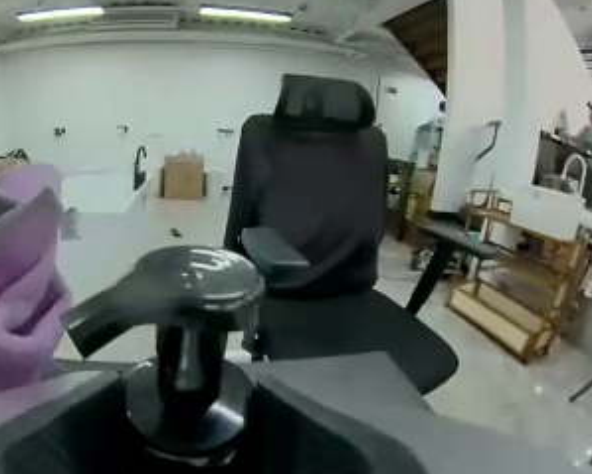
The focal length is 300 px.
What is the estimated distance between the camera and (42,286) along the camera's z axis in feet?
0.322

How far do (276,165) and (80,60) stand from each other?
502.2cm

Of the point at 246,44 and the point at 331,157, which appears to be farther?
the point at 246,44

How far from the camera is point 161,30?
366.4 centimetres

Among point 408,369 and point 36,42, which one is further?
point 36,42

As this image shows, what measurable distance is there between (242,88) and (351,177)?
14.382 feet

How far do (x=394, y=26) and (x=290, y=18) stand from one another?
4.926 ft

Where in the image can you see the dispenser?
(187, 415)

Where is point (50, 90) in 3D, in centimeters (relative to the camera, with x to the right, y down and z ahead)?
(-388.9, -254.6, 350.9)

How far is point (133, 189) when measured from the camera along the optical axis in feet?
5.677

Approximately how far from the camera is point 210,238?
2818mm

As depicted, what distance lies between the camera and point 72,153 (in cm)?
397.8

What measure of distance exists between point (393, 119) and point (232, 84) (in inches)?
117.78

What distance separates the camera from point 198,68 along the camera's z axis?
170.20 inches

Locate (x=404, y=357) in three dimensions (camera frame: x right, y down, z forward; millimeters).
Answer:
(295, 308, 787)

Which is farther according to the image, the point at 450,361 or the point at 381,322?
the point at 381,322

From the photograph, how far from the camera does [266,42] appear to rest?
4315 millimetres

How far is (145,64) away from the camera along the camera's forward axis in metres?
3.997
